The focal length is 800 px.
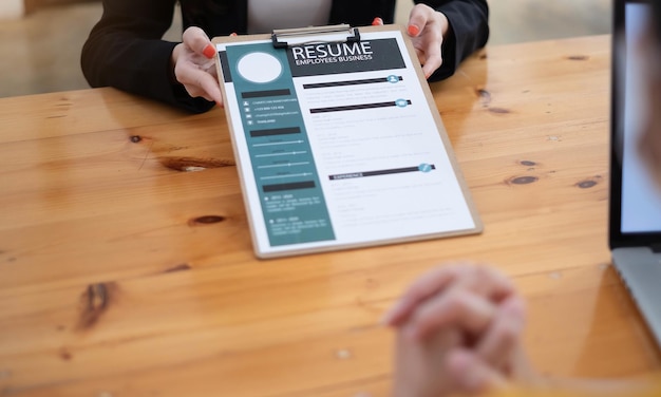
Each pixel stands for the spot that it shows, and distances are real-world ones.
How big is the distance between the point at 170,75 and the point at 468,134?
1.32 ft

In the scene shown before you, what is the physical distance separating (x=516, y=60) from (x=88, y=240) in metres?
0.69

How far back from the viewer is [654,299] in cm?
73

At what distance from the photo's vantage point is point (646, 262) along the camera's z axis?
2.50ft

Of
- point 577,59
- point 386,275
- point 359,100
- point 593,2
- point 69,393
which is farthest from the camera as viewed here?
point 593,2

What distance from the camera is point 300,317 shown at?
0.73m

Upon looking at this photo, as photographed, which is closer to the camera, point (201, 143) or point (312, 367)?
point (312, 367)

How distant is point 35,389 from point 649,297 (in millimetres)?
549

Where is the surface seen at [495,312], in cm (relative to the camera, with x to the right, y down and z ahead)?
(11, 8, 55)

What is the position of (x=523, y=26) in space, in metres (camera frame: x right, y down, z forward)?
(0.60, -0.53, 2.48)

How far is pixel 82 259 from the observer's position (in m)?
0.80

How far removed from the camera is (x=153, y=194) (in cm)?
90

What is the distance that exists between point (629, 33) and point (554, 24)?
186cm

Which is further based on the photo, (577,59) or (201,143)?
(577,59)

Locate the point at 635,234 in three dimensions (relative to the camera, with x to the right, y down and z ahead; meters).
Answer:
(0.29, 0.03, 0.76)

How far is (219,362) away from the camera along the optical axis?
26.7 inches

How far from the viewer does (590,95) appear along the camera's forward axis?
1.10 metres

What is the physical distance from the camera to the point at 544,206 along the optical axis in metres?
0.89

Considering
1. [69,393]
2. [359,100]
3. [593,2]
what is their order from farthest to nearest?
[593,2] → [359,100] → [69,393]

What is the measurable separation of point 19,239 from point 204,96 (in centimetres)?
30

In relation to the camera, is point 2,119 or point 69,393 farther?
point 2,119

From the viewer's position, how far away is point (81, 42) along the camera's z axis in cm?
235

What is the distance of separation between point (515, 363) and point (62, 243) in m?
0.49
